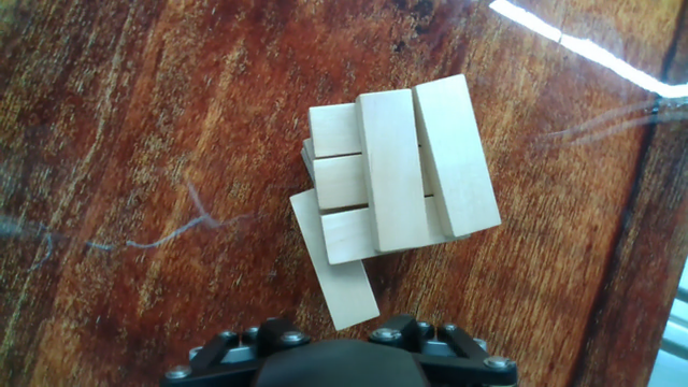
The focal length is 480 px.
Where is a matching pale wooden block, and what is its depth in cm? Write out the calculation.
Location: (445, 117)
Edges: (435, 80), (473, 231)
Span in the image = √((473 − 435)² + (231 − 80)²) = 156 px
Real span ≈ 7.5 cm
Distance = focal length × real span ÷ span in the image = 480 × 7.5 ÷ 156 = 23.1 cm
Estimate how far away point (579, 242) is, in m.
0.357
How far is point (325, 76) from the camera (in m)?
0.328
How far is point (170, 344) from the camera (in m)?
0.312
